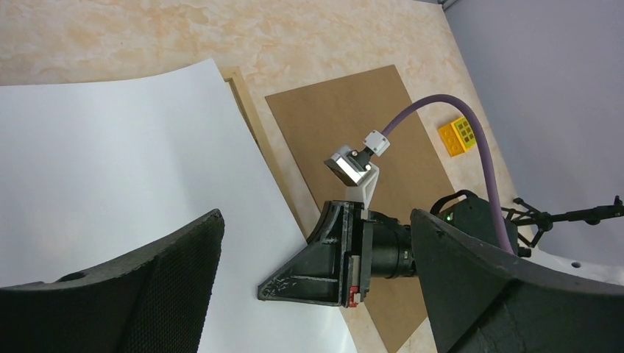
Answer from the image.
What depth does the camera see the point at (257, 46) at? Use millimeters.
455 millimeters
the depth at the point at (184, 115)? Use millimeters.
371 millimeters
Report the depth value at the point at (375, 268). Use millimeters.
317 millimeters
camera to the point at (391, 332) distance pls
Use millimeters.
453 millimeters
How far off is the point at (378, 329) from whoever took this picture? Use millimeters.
442 millimeters
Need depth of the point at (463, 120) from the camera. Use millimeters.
645 millimeters
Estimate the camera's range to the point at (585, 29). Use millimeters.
639 millimeters
